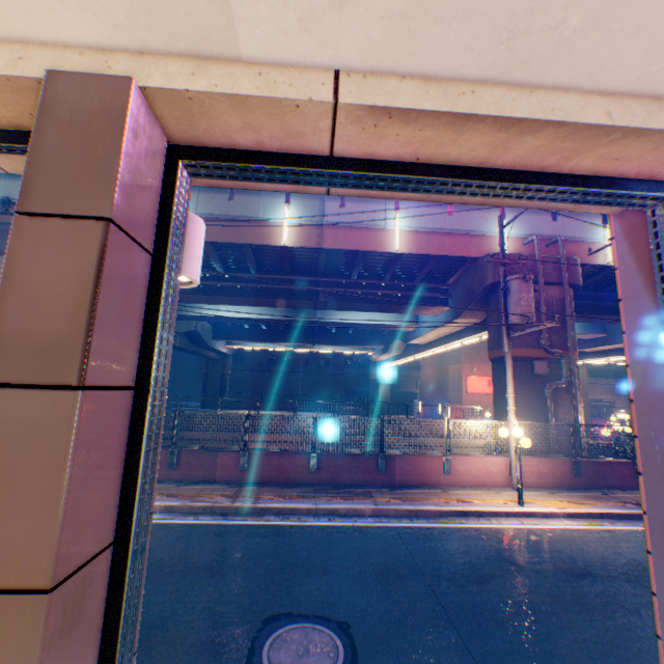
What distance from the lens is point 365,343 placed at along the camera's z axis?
34562mm

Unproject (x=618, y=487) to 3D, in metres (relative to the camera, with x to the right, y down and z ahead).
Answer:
(10.08, 5.45, 11.66)

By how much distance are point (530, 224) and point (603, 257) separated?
12.3ft

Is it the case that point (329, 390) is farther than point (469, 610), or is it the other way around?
point (329, 390)

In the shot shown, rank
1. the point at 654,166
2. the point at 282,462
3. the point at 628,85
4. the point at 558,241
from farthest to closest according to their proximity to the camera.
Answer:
the point at 558,241
the point at 282,462
the point at 654,166
the point at 628,85

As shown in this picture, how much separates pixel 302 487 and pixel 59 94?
11.2 m

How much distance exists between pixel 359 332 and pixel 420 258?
18.8 m

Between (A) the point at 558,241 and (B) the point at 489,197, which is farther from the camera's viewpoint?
(A) the point at 558,241

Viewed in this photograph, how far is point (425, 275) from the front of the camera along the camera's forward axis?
59.5 ft

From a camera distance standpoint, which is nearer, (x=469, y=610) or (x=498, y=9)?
(x=498, y=9)

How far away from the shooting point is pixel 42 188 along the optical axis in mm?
1135

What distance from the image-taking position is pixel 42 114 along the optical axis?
3.87 ft

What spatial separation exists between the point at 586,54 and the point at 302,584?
720 centimetres

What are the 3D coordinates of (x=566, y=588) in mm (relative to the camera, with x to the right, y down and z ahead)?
(4189, 4577, 5918)

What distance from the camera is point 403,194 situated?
1.89 m

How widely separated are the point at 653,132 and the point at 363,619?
627cm

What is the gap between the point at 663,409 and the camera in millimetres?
1695

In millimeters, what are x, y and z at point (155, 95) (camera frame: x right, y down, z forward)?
(-693, -924, 1300)

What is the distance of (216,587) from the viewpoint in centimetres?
558

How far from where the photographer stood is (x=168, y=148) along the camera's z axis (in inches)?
60.6

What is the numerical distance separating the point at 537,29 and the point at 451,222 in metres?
15.6

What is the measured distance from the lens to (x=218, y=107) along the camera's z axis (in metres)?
1.34

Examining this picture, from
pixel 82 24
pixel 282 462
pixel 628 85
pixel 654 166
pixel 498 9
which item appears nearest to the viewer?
pixel 498 9
